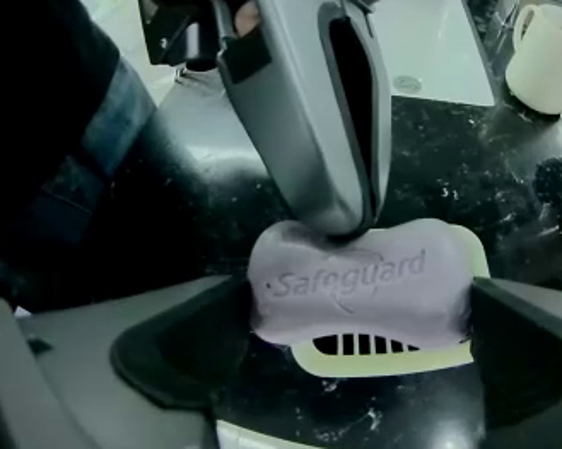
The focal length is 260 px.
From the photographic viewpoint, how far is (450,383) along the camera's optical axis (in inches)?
5.49

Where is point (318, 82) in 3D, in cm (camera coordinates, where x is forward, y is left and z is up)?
(9.0, -1.2, 5.5)

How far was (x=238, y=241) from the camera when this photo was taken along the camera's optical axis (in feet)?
0.69

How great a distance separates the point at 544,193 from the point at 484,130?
0.271 feet

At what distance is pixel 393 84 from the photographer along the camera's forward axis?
22.7 centimetres

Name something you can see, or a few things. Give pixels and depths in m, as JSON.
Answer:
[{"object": "cream slotted soap dish", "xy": [381, 354], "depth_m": 0.148}]

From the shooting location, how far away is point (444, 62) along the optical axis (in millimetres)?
223

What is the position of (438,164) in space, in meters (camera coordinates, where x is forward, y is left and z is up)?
(0.184, -0.130, 0.046)

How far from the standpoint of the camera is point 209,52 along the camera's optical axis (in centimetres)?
12.4

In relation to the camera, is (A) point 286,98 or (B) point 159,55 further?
(B) point 159,55

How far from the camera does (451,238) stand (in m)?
0.06

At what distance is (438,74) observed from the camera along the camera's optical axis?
219 mm

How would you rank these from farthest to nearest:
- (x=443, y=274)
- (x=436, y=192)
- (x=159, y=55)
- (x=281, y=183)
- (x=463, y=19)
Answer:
(x=463, y=19) → (x=436, y=192) → (x=159, y=55) → (x=281, y=183) → (x=443, y=274)

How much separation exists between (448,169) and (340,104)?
141 millimetres

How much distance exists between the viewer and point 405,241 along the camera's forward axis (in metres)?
0.07

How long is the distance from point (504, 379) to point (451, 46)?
0.37 meters

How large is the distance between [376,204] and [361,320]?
2.31 inches

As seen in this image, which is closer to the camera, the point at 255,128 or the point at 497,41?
the point at 255,128
